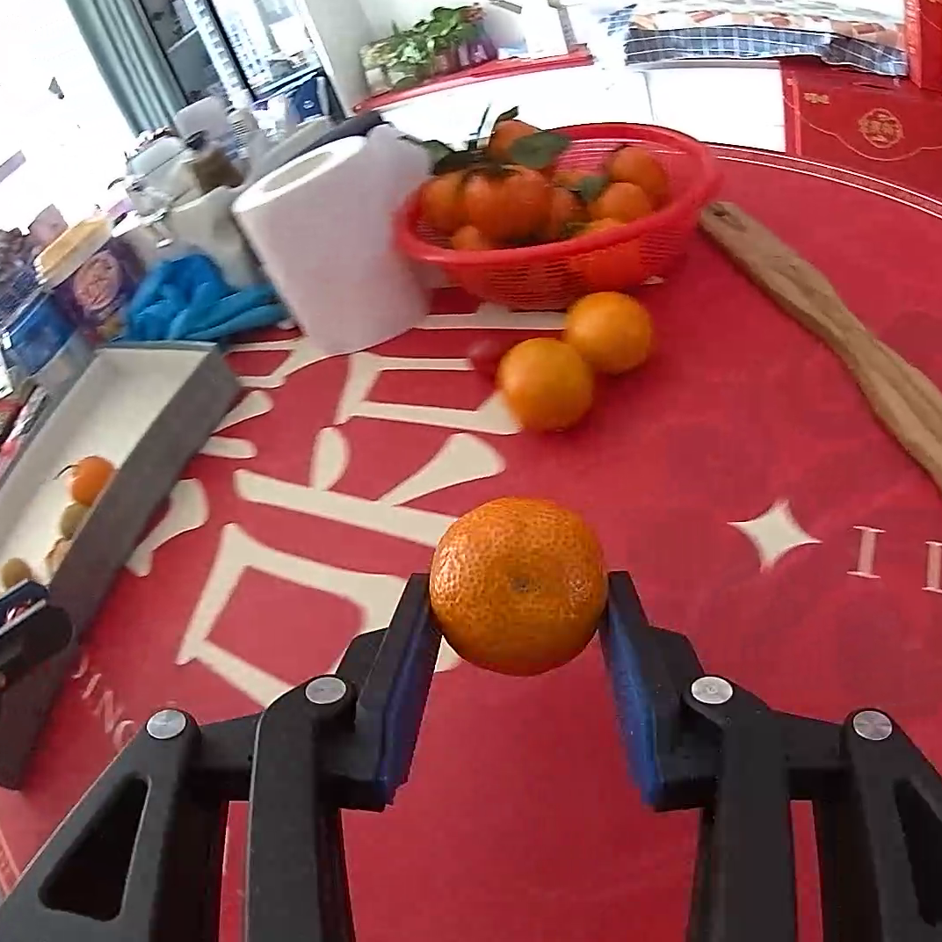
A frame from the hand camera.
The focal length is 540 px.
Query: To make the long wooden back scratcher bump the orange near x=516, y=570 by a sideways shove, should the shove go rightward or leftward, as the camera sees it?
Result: Leftward
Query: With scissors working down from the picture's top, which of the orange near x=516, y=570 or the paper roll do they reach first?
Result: The paper roll
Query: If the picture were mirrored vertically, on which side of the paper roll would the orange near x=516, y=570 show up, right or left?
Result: Right
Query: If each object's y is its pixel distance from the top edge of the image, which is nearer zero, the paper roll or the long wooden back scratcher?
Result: The paper roll
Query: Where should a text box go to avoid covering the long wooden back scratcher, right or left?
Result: Left
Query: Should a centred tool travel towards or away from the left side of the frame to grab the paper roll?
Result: Towards
